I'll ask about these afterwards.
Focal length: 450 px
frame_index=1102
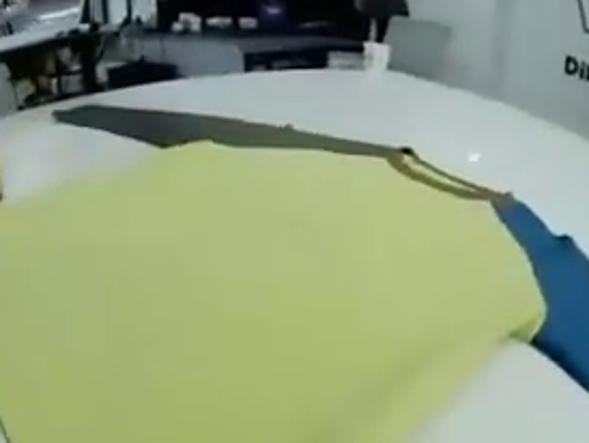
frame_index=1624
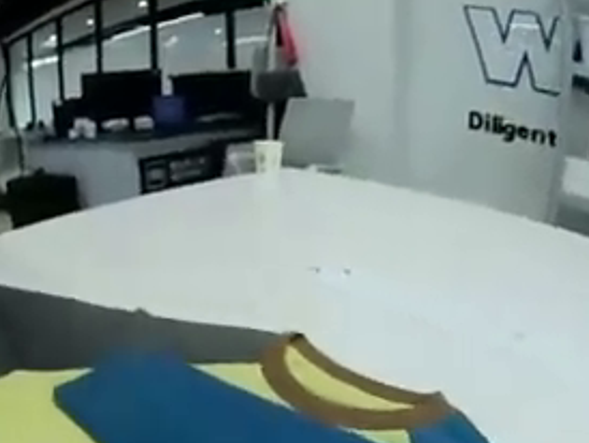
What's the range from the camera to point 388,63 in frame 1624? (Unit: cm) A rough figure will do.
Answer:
About 246 cm.
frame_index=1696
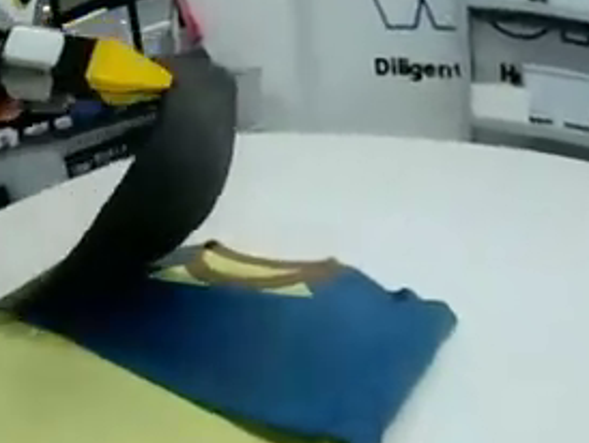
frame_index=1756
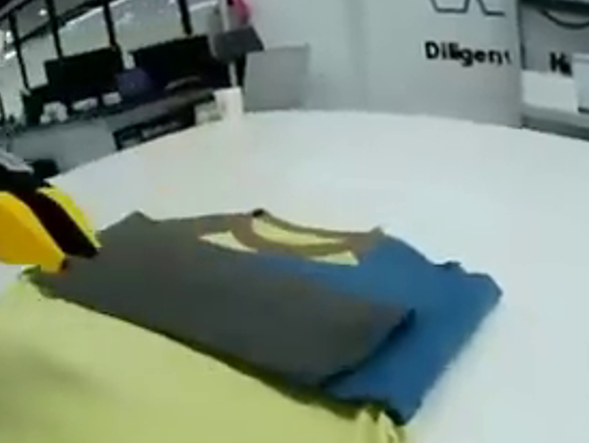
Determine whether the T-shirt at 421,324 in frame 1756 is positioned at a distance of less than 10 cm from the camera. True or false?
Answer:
False
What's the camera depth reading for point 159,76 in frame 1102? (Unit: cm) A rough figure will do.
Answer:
Estimated at 278 cm.
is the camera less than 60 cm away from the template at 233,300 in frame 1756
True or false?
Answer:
True
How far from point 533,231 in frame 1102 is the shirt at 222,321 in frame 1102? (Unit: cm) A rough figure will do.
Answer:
About 28 cm.
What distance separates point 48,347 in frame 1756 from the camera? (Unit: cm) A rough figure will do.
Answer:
About 26 cm from the camera.
